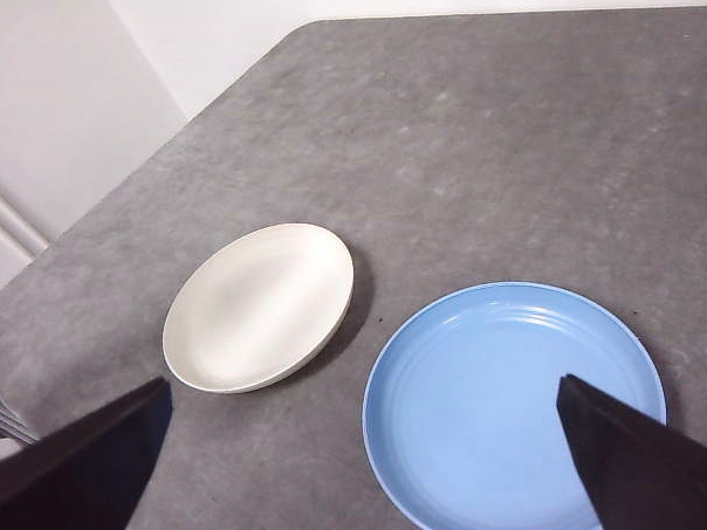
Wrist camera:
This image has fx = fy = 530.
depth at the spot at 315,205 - 61.9 centimeters
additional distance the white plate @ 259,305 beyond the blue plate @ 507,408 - 16.4 centimeters
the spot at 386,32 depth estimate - 84.9 centimeters
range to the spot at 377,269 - 51.5 centimeters
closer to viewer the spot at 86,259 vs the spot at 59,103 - the spot at 86,259
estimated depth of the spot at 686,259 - 40.7 centimeters
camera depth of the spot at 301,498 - 39.0 centimeters
